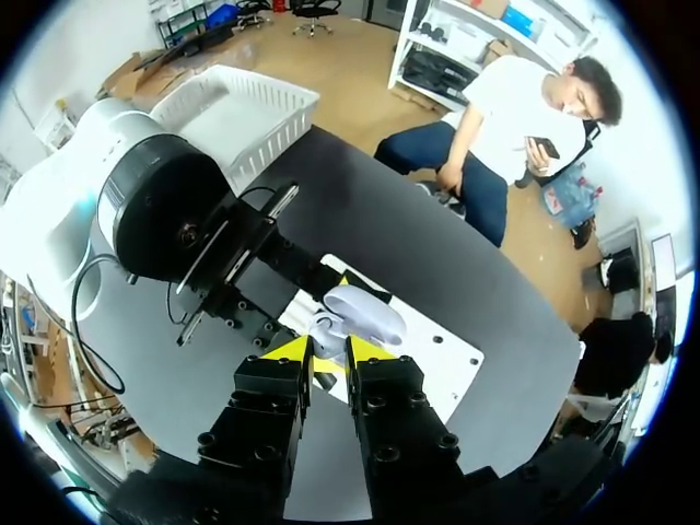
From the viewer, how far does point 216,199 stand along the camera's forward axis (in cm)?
10.7

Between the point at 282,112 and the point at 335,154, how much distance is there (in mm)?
158

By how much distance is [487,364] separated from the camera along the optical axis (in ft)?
0.95

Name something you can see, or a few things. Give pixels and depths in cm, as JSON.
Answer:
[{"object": "earbud case", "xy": [366, 317], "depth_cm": 10.6}]

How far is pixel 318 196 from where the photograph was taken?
1.160 feet

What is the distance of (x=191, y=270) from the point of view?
4.55 inches

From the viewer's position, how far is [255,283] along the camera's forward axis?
310mm

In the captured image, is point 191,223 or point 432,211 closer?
point 191,223

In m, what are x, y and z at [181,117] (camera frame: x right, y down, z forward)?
(-0.369, -0.325, 0.383)

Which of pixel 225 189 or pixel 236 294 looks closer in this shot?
pixel 225 189

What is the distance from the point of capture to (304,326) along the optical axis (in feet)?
0.96

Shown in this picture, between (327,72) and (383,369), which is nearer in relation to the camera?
(383,369)

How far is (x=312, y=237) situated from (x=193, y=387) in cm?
29.9

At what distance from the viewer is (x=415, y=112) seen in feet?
4.75

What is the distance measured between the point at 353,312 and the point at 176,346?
32.2cm

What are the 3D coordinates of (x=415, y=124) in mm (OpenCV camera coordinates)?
(558, -938, 1405)

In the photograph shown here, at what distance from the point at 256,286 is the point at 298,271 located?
0.649 ft

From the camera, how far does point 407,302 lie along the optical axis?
315 mm
